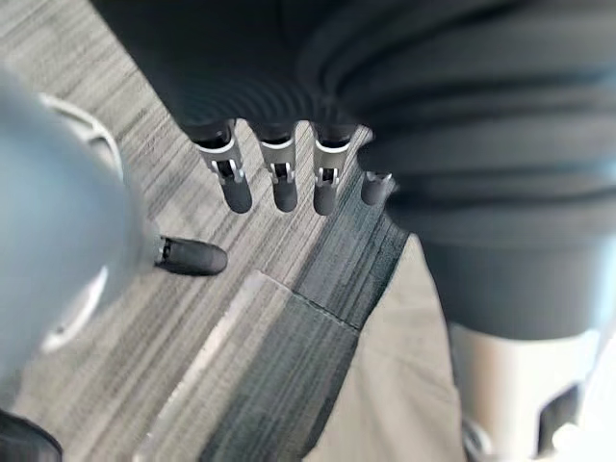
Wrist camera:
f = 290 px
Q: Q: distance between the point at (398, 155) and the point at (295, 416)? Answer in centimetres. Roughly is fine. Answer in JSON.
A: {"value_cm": 58}
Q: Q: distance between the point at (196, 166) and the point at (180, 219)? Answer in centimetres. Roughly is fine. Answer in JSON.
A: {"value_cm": 10}
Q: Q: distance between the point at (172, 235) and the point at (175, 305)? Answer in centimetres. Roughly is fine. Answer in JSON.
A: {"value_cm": 12}
